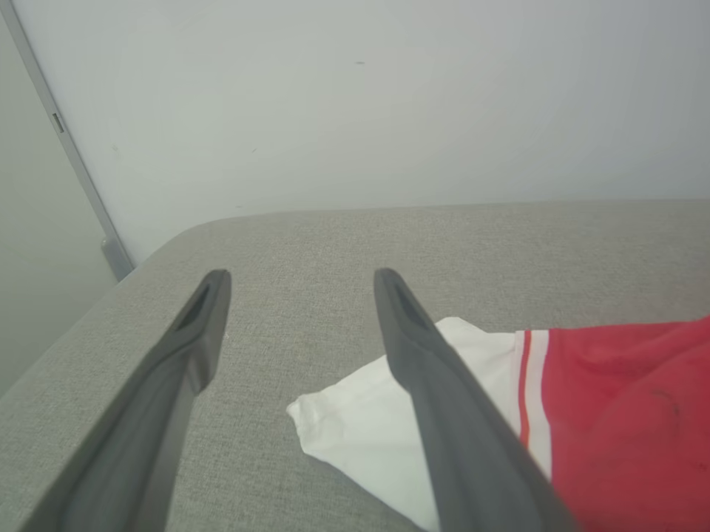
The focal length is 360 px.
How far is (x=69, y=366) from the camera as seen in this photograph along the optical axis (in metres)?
0.294

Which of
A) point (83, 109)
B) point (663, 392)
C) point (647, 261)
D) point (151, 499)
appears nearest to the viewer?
point (151, 499)

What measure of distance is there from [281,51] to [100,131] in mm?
429

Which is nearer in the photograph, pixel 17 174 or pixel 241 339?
pixel 241 339

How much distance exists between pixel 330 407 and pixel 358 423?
21 mm

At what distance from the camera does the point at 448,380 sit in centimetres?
7.1

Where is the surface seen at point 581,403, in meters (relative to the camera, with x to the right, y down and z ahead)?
(0.123, 0.075, 0.210)

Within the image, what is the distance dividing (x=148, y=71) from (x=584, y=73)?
0.709 m

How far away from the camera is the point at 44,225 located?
64.1 cm

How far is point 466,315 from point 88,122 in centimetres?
81.1

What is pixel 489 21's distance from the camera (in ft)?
1.679

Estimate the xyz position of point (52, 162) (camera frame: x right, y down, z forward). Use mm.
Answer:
(-609, -210, 649)

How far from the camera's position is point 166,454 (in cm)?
6.4

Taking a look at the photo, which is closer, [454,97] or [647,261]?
[647,261]

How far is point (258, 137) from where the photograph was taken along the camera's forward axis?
0.648 meters

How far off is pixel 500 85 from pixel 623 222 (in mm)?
294

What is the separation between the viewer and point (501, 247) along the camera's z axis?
0.361 m

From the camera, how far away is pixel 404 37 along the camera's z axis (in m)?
0.535

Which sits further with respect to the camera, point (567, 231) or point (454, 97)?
point (454, 97)

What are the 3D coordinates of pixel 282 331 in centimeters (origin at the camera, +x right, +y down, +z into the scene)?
(-5.9, 5.3, 29.0)

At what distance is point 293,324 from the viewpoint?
0.296m

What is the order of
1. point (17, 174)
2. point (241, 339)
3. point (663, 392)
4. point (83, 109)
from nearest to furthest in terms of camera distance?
point (663, 392)
point (241, 339)
point (17, 174)
point (83, 109)

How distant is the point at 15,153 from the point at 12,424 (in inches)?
22.92
